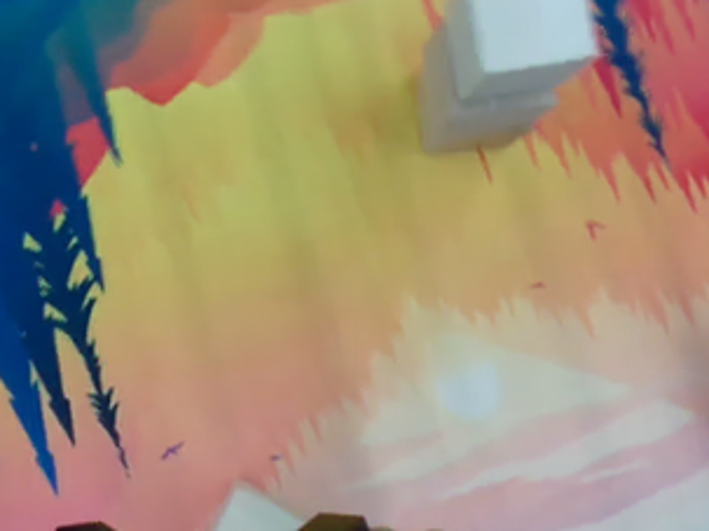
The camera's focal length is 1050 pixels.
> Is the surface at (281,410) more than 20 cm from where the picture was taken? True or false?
True.
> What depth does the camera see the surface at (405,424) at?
The camera's distance to the surface at (405,424) comes out to 35.5 cm.
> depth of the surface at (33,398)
The surface at (33,398) appears at a camera distance of 34.3 cm.
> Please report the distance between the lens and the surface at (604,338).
The surface at (604,338) has a depth from the camera of 36.4 cm.
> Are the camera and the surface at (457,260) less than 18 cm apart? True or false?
False.
